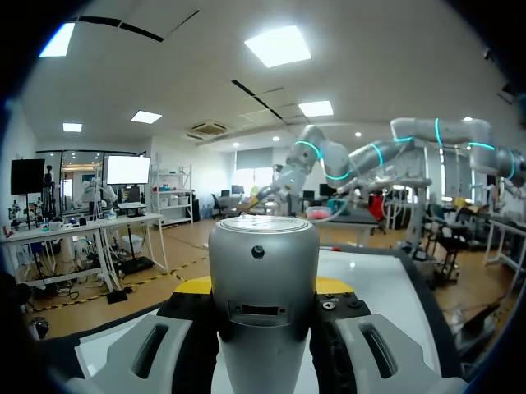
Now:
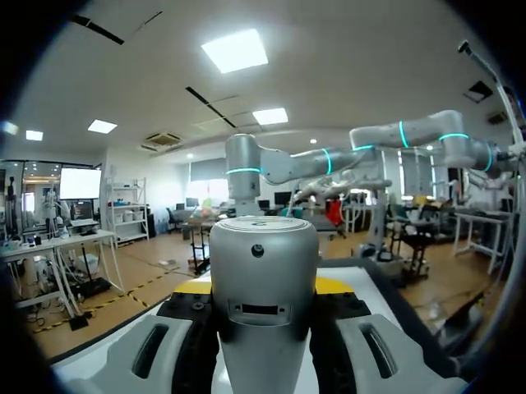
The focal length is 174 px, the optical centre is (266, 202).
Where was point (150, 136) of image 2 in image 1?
[196, 126]
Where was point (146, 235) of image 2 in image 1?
[190, 219]
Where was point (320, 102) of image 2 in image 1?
[364, 96]
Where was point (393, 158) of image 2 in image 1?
[435, 156]
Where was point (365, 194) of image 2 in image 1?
[407, 191]
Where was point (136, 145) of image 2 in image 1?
[182, 134]
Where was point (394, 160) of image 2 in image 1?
[436, 158]
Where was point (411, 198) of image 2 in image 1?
[450, 199]
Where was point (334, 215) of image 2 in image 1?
[376, 210]
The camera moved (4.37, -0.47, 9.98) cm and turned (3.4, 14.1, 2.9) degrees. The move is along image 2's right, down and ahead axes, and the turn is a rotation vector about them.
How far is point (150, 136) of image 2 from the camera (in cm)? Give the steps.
Same point in image 1: (196, 126)
Lens distortion: too large to triangulate
Estimated depth ~ 322.9 cm
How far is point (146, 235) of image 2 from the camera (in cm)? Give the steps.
Same point in image 1: (190, 219)
Lens distortion: too large to triangulate
Estimated depth ~ 396.7 cm
